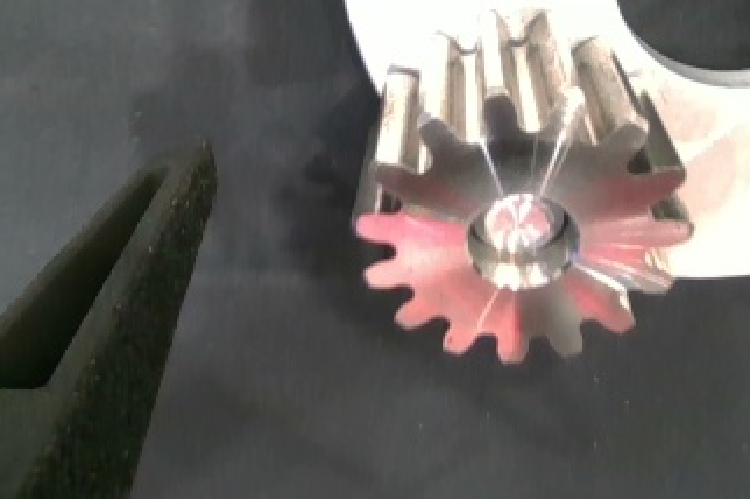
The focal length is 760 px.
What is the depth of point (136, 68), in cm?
14.3
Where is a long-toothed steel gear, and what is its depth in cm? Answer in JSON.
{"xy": [520, 204], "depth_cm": 11.5}
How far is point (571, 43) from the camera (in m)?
0.131
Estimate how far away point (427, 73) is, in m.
0.129
